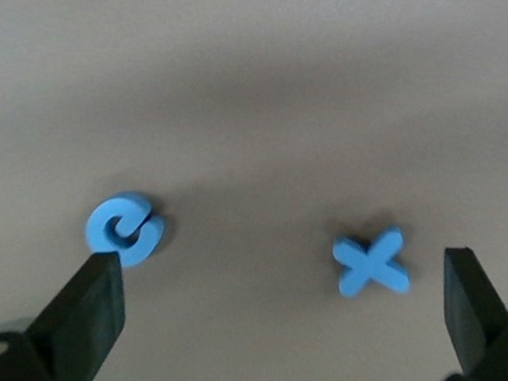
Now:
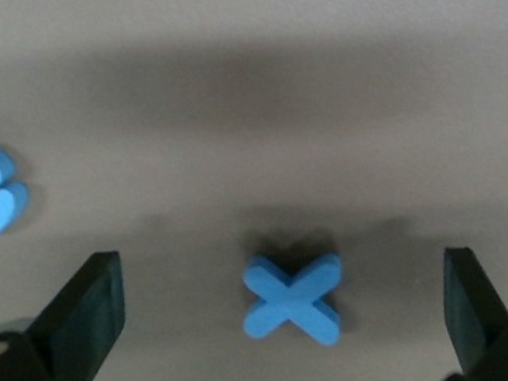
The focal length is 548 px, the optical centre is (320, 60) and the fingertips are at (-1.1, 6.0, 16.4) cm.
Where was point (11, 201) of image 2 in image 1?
[154, 230]
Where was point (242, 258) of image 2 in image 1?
[328, 240]
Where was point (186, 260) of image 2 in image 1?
[288, 248]
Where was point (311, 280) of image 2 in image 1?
[382, 246]
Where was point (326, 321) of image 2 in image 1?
[398, 275]
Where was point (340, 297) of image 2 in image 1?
[405, 256]
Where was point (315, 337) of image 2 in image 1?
[392, 288]
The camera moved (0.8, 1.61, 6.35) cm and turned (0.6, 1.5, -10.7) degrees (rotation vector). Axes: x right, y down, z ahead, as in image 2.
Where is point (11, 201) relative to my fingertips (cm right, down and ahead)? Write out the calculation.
Same point in image 1: (154, 230)
Lens distortion: small
Corrected for the turn = (154, 230) rotated by (-0.6, -1.5, 10.7) degrees = (108, 202)
Disparity in x = 108 - 11 = 97 px
Pixels from centre = 108 - 320 = -212 px
Depth = (focal length * move right - pixels from centre * move ahead) / disparity = (548 * 0.8 - (-212) * 6.35) / 97 = (438.4 - (-1346.2)) / 97 = 1784.6 / 97 = 18.4 cm
Right of the camera = (x - centre x) * depth / focal length = (11 - 320) * 18.4 / 548 = -10.4 cm
Down from the camera = (y - centre y) * depth / focal length = (201 - 60) * 18.4 / 548 = 4.7 cm
From the fingertips = (right, down, depth) - fingertips = (-10.4, 4.7, 18.4) - (-1.1, 6.0, 16.4) = (-9.3, -1.3, 2.0) cm
Between the fingers? no
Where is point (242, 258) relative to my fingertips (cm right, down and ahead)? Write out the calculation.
Same point in image 1: (328, 240)
Lens distortion: small
Corrected for the turn = (328, 240) rotated by (-0.6, -1.5, 10.7) degrees = (279, 243)
Disparity in x = 279 - 242 = 37 px
Pixels from centre = 279 - 320 = -41 px
Depth = (focal length * move right - pixels from centre * move ahead) / disparity = (548 * 0.8 - (-41) * 6.35) / 37 = (438.4 - (-260.35)) / 37 = 698.75 / 37 = 18.9 cm
Right of the camera = (x - centre x) * depth / focal length = (242 - 320) * 18.9 / 548 = -2.7 cm
Down from the camera = (y - centre y) * depth / focal length = (258 - 60) * 18.9 / 548 = 6.8 cm
From the fingertips = (right, down, depth) - fingertips = (-2.7, 6.8, 18.9) - (-1.1, 6.0, 16.4) = (-1.6, 0.8, 2.5) cm
Between the fingers? no
